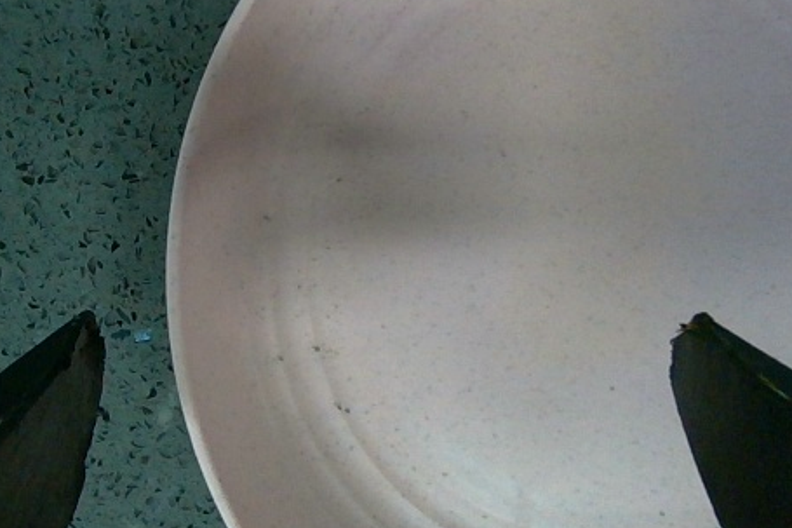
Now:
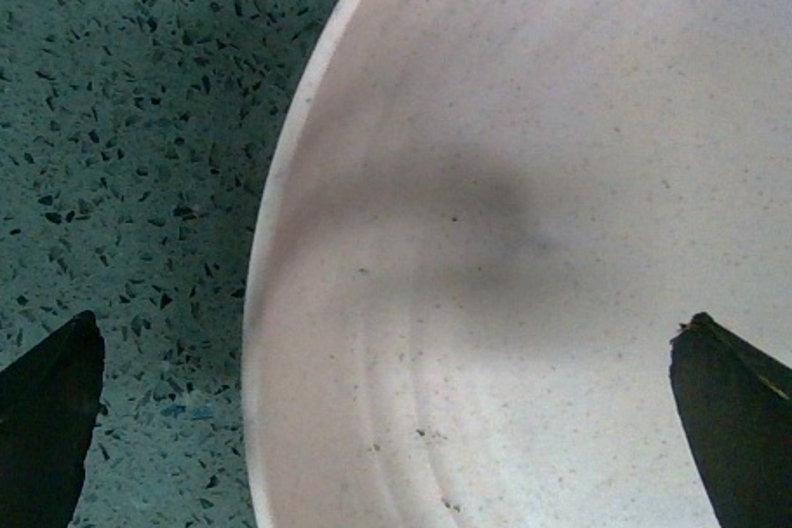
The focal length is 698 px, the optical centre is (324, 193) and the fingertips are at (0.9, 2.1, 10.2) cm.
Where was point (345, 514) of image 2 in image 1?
[254, 407]
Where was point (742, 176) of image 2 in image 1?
[561, 148]
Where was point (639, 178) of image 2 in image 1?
[482, 149]
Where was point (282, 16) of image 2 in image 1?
[206, 27]
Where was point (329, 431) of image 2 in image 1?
[242, 342]
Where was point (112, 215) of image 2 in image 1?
[74, 178]
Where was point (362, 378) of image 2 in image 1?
[267, 303]
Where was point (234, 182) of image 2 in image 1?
[169, 153]
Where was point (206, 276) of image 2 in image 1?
[147, 226]
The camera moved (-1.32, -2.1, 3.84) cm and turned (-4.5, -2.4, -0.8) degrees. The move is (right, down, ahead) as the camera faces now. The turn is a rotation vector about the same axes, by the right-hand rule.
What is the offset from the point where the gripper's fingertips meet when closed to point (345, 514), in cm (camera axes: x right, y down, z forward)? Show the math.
In image 1: (254, 407)
Lens distortion: small
With the camera's turn undone = (254, 407) rotated by (4.5, 2.4, 0.8) degrees = (282, 347)
Disparity in y = 347 - 514 = -167 px
Pixels from centre = 347 - 193 = 154 px
Depth = (focal length · move down - pixels from centre · move ahead) / disparity = (698 · (-2.1) - 154 · 3.84) / (-167) = (-1465.8 - 591.36) / (-167) = -2057.16 / (-167) = 12.3 cm
Right of the camera = (x - centre x) · depth / focal length = (345 - 324) · 12.3 / 698 = 0.4 cm
Down from the camera = (y - centre y) · depth / focal length = (514 - 193) · 12.3 / 698 = 5.7 cm
From the fingertips = (right, down, depth) - fingertips = (0.4, 5.7, 12.3) - (0.9, 2.1, 10.2) = (-0.5, 3.6, 2.1) cm
Would closing now pinch that exact spot? no
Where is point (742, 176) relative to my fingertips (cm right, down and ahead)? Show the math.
In image 1: (561, 148)
Lens distortion: small
With the camera's turn undone = (561, 148) rotated by (4.5, 2.4, 0.8) degrees = (597, 95)
Disparity in x = 597 - 742 = -145 px
Pixels from centre = 597 - 324 = 273 px
Depth = (focal length · move right - pixels from centre · move ahead) / disparity = (698 · (-1.32) - 273 · 3.84) / (-145) = (-921.36 - 1048.32) / (-145) = -1969.68 / (-145) = 13.6 cm
Right of the camera = (x - centre x) · depth / focal length = (742 - 324) · 13.6 / 698 = 8.1 cm
Down from the camera = (y - centre y) · depth / focal length = (176 - 193) · 13.6 / 698 = -0.3 cm
From the fingertips = (right, down, depth) - fingertips = (8.1, -0.3, 13.6) - (0.9, 2.1, 10.2) = (7.2, -2.4, 3.4) cm
Would closing now pinch that exact spot? no
